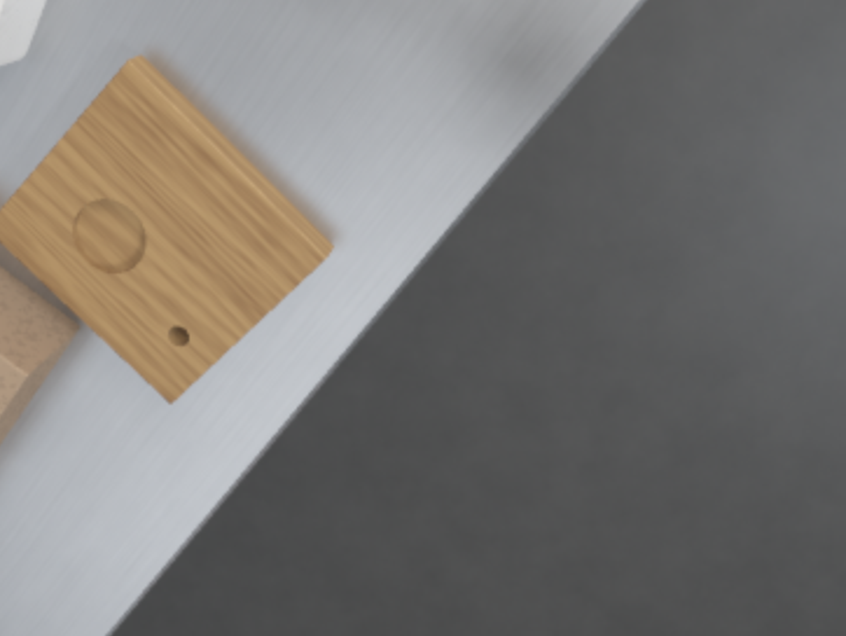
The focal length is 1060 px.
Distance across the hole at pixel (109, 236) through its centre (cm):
3
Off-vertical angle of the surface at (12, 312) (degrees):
0
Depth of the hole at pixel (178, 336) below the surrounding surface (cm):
1
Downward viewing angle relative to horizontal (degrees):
67
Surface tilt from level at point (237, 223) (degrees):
0
